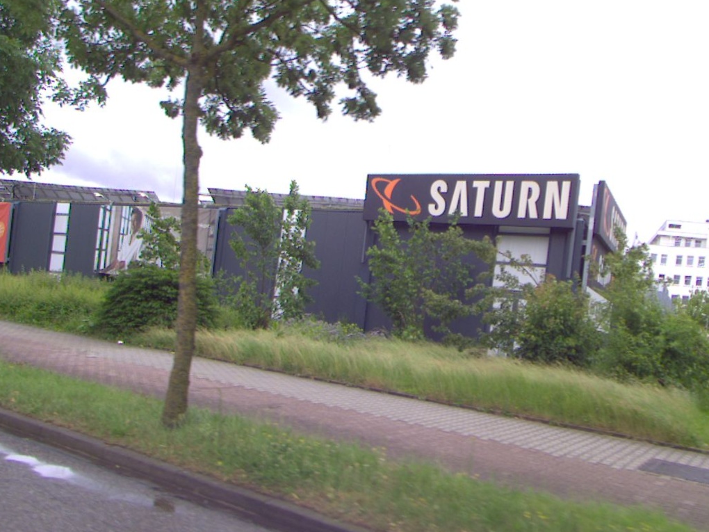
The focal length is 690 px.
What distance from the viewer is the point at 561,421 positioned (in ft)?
34.8

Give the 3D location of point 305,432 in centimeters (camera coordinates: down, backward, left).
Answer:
(182, -770, 55)

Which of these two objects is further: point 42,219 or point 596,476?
point 42,219

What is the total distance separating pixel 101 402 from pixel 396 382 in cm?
612

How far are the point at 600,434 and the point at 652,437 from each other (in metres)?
0.75

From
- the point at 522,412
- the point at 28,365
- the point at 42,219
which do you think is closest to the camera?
the point at 28,365

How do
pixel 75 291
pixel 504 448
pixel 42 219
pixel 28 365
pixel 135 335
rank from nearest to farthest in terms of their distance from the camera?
pixel 504 448 → pixel 28 365 → pixel 135 335 → pixel 75 291 → pixel 42 219

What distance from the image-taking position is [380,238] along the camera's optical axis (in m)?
26.3

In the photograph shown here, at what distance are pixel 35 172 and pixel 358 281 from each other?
1144 cm

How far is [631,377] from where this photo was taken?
13371 mm

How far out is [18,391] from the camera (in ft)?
26.9

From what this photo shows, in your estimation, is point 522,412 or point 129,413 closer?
point 129,413

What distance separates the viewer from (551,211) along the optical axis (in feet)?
72.0

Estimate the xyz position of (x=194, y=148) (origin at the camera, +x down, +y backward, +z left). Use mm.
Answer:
(-1150, -7340, 1631)

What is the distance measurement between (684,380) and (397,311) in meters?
10.3

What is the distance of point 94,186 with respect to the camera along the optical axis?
130ft

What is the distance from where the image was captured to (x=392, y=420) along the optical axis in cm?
962

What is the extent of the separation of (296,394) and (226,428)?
14.0 ft

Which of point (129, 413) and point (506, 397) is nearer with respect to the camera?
point (129, 413)

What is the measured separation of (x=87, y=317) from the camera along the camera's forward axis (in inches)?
725

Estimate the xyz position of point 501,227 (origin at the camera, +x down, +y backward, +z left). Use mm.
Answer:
(-1284, -23727, -5113)

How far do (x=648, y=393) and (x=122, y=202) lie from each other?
34.6m

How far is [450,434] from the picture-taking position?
29.3 ft
